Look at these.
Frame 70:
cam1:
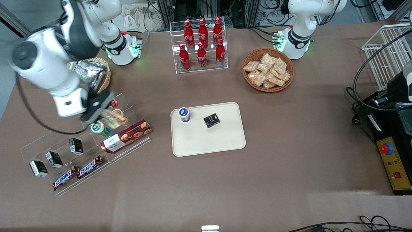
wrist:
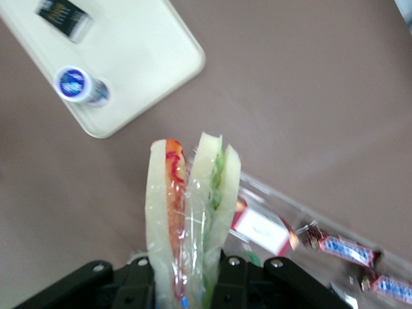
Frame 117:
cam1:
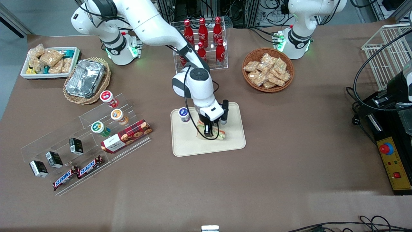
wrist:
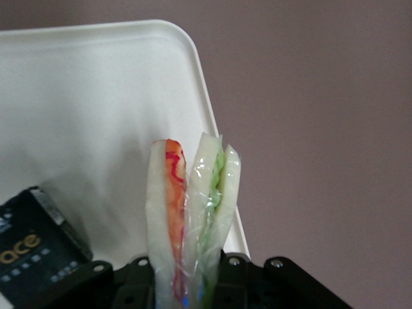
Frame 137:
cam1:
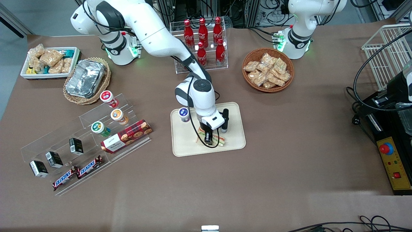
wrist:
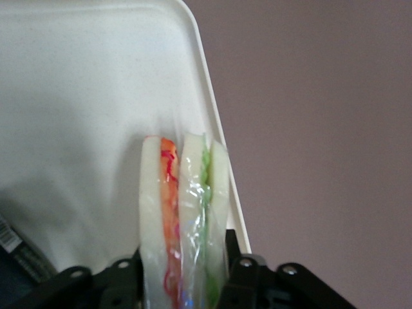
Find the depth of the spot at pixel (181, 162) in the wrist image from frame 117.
Somewhere near 14.1 centimetres.
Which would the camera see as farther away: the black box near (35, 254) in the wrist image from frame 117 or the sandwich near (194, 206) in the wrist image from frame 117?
Probably the black box.
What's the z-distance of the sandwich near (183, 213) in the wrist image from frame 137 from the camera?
14.5 centimetres or so.
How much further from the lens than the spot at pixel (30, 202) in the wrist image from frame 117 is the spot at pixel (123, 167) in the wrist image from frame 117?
5.1 centimetres more distance.
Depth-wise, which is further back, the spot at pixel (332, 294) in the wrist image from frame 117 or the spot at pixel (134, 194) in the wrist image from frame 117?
The spot at pixel (134, 194) in the wrist image from frame 117 is more distant.
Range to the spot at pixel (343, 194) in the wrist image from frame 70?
Maybe 47.8 centimetres.
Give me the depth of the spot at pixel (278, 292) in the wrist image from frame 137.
Somewhere near 9.6 centimetres.
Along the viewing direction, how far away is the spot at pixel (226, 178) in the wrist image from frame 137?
16.3 centimetres, roughly.
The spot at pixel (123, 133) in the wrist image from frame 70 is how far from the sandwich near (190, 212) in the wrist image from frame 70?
It's about 38.8 centimetres.
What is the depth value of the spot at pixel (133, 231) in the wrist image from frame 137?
Looks like 18.6 centimetres.
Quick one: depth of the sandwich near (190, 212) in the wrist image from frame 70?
It's roughly 12.2 centimetres from the lens.
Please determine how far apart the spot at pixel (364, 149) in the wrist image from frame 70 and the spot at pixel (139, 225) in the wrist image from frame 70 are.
They're about 45.8 centimetres apart.
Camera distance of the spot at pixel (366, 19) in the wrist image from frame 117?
Around 34.4 centimetres.
